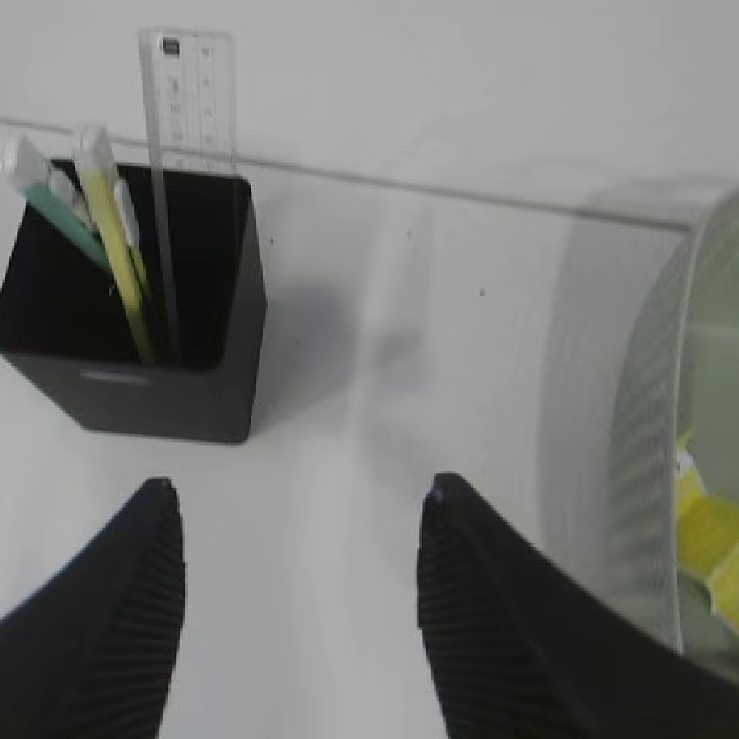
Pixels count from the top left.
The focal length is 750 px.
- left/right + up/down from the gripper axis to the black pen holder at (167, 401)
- Left 42 mm, down 53 mm.
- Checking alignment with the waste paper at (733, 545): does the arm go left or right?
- Right.
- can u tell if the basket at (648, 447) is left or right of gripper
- Right.
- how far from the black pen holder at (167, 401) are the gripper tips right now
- 145 mm.
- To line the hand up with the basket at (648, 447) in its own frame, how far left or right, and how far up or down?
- Right 117 mm, down 61 mm.
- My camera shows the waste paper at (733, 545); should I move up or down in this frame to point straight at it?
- Down.
